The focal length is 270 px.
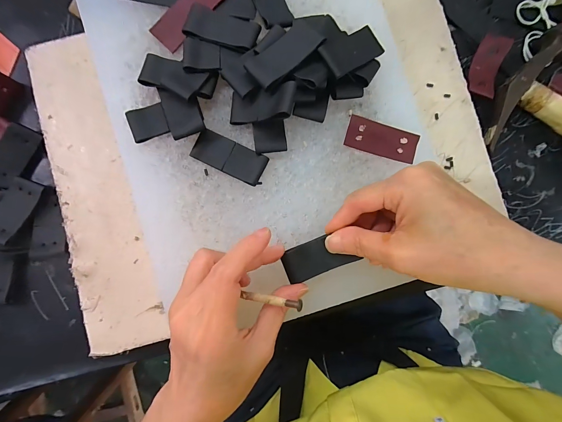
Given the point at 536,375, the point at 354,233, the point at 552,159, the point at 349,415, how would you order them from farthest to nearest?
1. the point at 536,375
2. the point at 552,159
3. the point at 349,415
4. the point at 354,233

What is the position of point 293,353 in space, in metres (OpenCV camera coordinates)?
(0.015, 0.170, 0.325)

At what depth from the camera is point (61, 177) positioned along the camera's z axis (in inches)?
9.87

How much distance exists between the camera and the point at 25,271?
269 mm

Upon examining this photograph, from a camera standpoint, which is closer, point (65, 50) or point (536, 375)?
point (65, 50)

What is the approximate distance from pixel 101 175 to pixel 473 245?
0.29 meters

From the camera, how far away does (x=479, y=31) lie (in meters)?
0.28

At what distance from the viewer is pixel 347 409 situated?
8.90 inches

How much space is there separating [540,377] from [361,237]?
4.462ft

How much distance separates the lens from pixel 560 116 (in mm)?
258

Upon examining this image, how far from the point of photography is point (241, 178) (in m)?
0.22

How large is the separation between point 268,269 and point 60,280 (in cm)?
21.5

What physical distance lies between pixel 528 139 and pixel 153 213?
371mm

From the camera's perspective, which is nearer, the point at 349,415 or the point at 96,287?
the point at 349,415

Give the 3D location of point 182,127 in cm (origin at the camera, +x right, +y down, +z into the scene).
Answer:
(-7.8, -6.6, 21.7)

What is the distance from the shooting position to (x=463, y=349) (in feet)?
3.31

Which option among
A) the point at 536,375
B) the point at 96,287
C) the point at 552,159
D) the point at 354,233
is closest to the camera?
the point at 354,233

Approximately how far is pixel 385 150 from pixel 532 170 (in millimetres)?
167

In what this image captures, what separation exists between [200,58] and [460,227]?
22.3cm

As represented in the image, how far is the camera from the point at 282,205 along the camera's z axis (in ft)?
0.76

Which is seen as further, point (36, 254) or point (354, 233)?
point (36, 254)

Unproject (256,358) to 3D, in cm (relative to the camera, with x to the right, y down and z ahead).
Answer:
(-1.7, 9.9, 18.3)

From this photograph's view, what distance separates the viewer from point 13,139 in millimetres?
262
